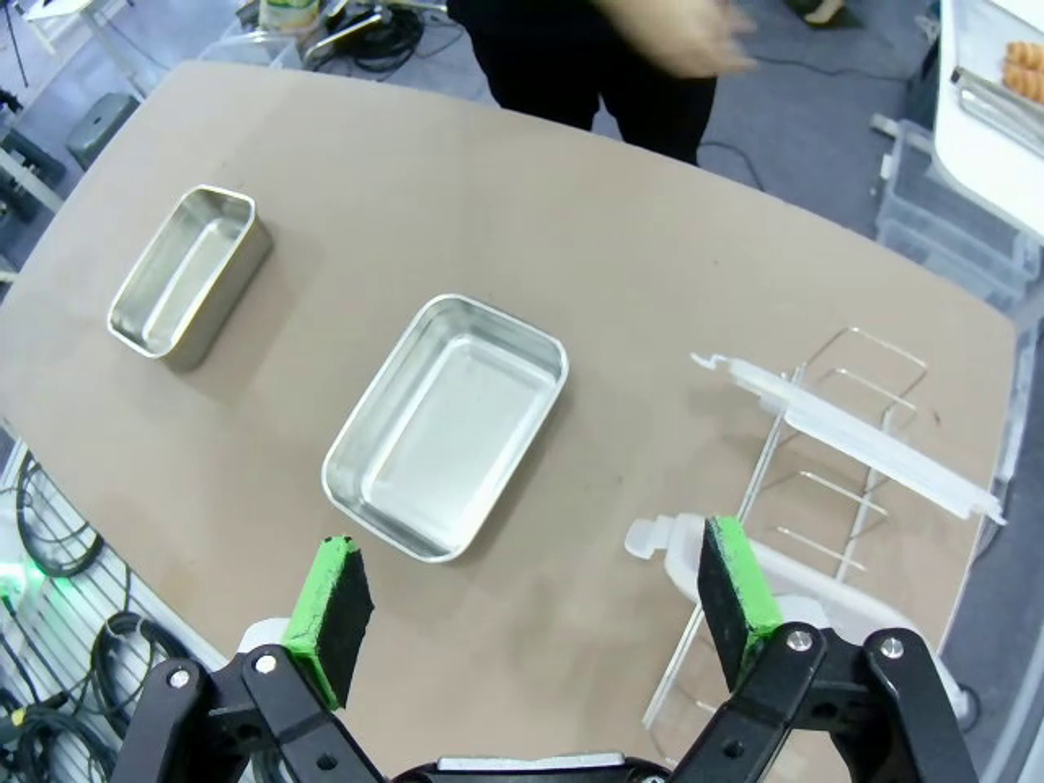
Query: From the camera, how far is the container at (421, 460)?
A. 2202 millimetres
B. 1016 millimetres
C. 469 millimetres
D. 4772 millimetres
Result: C
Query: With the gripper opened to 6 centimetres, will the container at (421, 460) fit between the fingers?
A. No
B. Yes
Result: A
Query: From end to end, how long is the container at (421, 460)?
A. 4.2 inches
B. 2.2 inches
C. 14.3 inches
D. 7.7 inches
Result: D
